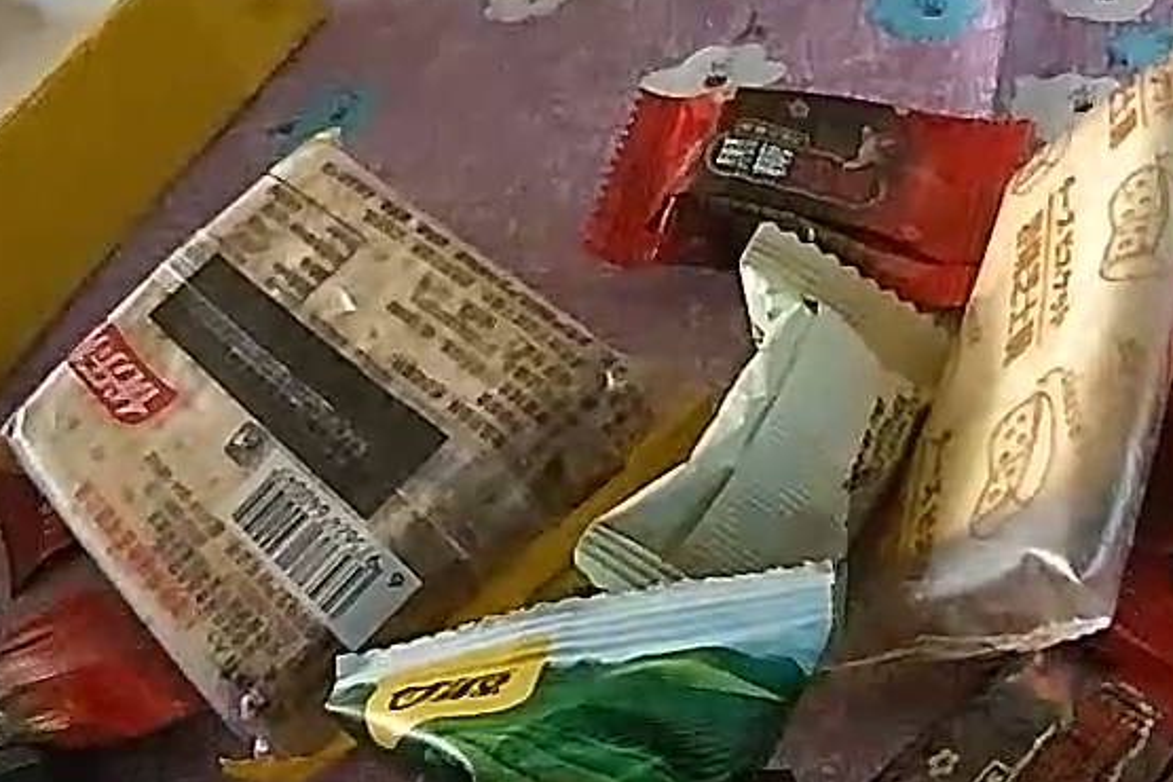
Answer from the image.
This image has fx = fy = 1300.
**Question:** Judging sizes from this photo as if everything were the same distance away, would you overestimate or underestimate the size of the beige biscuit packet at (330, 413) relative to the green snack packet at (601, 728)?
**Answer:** underestimate

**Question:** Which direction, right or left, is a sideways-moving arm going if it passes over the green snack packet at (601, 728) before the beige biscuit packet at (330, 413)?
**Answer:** left

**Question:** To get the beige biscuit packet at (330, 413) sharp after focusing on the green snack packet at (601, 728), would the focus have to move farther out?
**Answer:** yes

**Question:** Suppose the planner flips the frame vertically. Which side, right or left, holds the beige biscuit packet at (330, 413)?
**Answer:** left

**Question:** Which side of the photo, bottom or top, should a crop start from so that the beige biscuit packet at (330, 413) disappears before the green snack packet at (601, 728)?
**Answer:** top

